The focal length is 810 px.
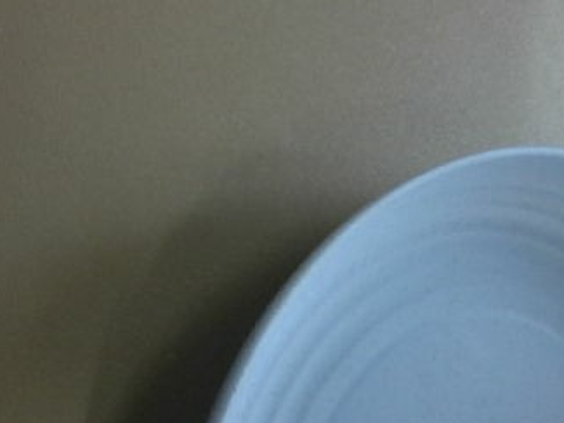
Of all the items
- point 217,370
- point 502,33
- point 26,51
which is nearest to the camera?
point 26,51

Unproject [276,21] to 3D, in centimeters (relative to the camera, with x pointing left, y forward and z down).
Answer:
(0.1, 22.5, -5.3)

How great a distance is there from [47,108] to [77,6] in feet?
0.090

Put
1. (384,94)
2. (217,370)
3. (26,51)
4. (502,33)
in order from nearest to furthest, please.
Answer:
(26,51) → (217,370) → (384,94) → (502,33)

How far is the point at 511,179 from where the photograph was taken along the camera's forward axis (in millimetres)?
233

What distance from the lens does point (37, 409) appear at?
0.184 m

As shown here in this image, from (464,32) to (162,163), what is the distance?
0.112 meters

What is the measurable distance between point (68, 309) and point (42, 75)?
0.187 feet

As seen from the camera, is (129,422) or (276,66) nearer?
(129,422)

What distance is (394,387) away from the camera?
234mm

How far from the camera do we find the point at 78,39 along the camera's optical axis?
0.195 m

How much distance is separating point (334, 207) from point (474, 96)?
2.53 inches

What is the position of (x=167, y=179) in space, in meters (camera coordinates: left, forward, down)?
(0.029, 0.205, -0.008)

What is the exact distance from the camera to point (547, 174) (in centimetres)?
23.7

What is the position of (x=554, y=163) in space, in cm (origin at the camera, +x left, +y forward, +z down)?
(-7.5, 23.5, -1.3)

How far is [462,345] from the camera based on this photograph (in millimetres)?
248

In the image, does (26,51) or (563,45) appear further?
(563,45)

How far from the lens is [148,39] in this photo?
0.205m

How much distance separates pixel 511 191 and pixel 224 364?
9.5 cm

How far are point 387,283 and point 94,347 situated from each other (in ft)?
0.271

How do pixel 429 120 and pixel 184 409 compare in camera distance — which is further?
pixel 429 120

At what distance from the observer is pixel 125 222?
19.8cm

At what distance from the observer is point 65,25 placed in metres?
0.194
